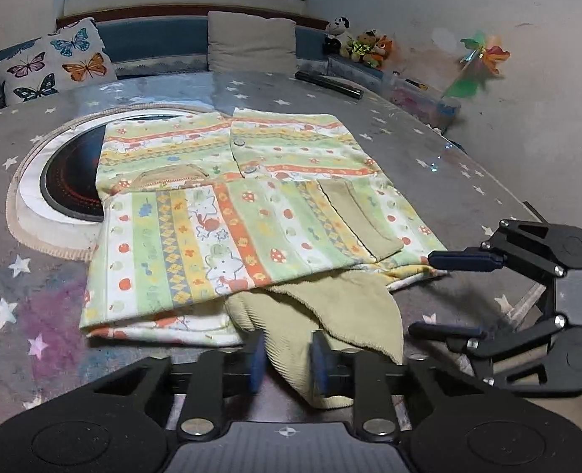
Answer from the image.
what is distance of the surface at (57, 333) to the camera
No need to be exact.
15 cm
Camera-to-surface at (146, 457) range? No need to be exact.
4 cm
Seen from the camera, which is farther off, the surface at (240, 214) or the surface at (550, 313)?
the surface at (240, 214)
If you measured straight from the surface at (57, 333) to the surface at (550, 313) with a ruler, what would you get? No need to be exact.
31 cm
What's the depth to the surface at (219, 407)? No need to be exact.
7 cm
